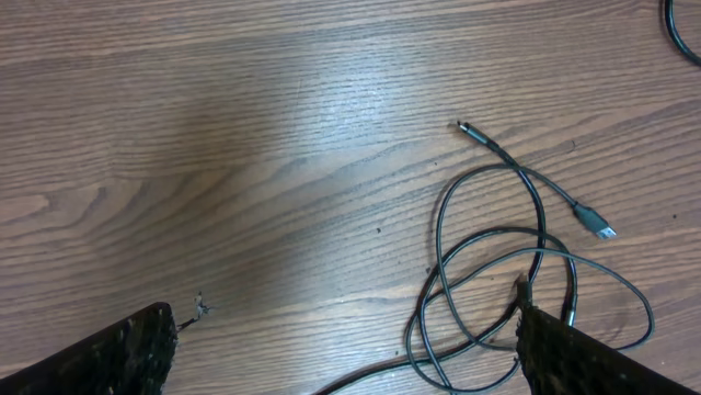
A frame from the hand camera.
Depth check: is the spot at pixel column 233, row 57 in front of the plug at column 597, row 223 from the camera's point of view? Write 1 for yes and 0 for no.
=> 1
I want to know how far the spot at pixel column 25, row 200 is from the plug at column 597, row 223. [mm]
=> About 456 millimetres apart.
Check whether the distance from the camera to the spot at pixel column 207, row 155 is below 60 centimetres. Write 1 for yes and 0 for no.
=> 1
